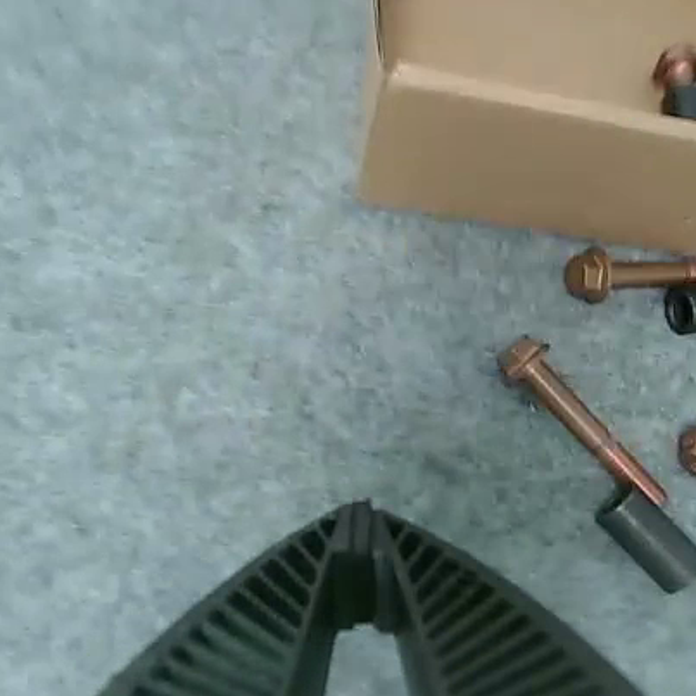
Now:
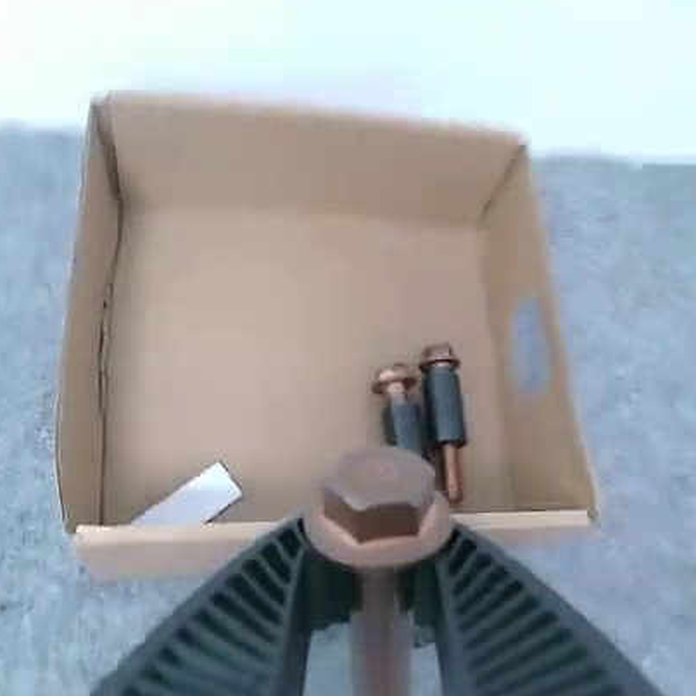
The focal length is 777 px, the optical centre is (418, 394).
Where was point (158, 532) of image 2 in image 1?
[481, 85]
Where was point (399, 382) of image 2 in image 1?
[688, 63]
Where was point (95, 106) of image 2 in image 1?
out of view
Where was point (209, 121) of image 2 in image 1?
out of view
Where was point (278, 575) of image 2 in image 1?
on the gripper
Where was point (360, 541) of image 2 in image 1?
moved
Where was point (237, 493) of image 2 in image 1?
hidden
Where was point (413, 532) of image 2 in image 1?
moved
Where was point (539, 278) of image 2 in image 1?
out of view
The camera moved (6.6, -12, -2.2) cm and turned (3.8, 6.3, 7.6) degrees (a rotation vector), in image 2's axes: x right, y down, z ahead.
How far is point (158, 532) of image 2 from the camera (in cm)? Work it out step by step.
Match in image 1: (481, 85)
Lens distortion: small
Without the rotation = (481, 85) rotated by (-3.8, -6.3, -7.6) degrees = (358, 143)
Parallax in y = 143 - 532 = -389 px
Pixels from centre = 143 - 394 = -251 px
Depth = (focal length × move down - pixels from centre × move ahead) / parallax = (777 × (-12) - (-251) × (-2.2)) / (-389) = (-9324 - 552.2) / (-389) = -9876.2 / (-389) = 25.4 cm
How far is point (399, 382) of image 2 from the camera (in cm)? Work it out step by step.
Match in image 1: (688, 63)
Lens distortion: small
Without the rotation = (688, 63) rotated by (-3.8, -6.3, -7.6) degrees = (550, 105)
Parallax in y = 105 - 382 = -277 px
Pixels from centre = 105 - 394 = -289 px
Depth = (focal length × move down - pixels from centre × move ahead) / parallax = (777 × (-12) - (-289) × (-2.2)) / (-277) = (-9324 - 635.8) / (-277) = -9959.8 / (-277) = 36.0 cm
